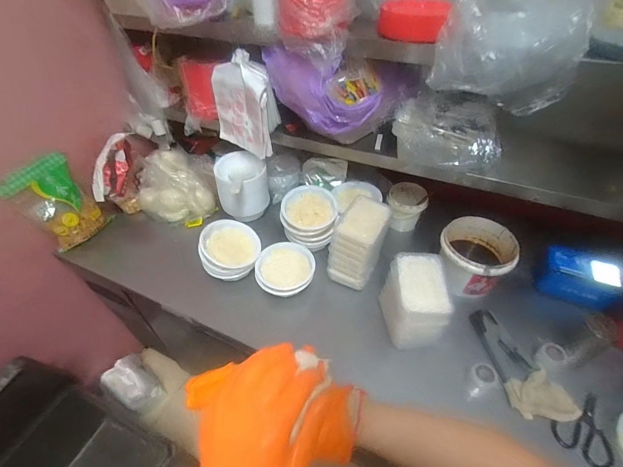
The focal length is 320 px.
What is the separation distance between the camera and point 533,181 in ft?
3.56

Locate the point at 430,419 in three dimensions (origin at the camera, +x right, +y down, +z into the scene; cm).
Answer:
(11.8, 18.5, 31.6)

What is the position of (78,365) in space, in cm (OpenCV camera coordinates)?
(-96.5, 54.6, 131.3)

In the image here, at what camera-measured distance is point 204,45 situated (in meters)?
1.12

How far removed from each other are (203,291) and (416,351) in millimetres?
632

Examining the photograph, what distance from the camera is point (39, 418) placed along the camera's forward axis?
1188 mm

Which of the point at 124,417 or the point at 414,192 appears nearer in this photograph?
the point at 414,192

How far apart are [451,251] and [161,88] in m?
1.08

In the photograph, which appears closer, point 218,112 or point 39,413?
point 218,112

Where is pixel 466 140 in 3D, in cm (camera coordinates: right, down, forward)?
(37.6, -22.6, 77.1)

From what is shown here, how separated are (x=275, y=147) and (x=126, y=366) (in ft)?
3.84

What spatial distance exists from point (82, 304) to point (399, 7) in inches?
61.30

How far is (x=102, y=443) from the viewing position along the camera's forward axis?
1325 millimetres

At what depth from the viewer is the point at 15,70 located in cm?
94.0

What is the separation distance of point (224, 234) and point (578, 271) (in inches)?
38.10

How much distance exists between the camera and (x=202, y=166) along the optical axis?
4.153 feet

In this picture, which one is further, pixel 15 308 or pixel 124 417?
pixel 124 417

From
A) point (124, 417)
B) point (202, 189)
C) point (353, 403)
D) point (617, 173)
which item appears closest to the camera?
point (353, 403)

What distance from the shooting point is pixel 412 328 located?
719mm

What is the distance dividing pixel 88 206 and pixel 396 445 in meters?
1.20

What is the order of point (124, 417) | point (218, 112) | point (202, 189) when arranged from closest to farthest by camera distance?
point (218, 112), point (202, 189), point (124, 417)

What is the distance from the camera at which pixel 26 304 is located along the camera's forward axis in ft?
3.64

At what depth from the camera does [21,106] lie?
97.3 cm
